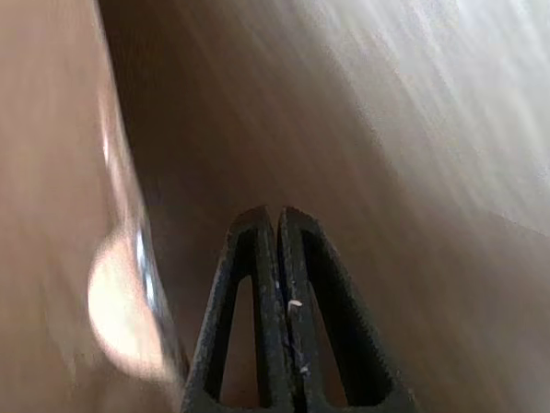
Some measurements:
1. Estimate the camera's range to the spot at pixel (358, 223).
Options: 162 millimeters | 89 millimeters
162 millimeters
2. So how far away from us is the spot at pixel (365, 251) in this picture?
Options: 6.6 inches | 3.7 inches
6.6 inches
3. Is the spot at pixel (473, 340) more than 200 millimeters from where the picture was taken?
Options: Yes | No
No
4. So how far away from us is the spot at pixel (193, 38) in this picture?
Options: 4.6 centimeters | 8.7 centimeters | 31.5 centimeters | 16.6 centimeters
16.6 centimeters
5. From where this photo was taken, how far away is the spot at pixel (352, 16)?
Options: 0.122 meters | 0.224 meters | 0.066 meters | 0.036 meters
0.122 meters
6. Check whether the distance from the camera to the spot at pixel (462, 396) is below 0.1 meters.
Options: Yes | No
No
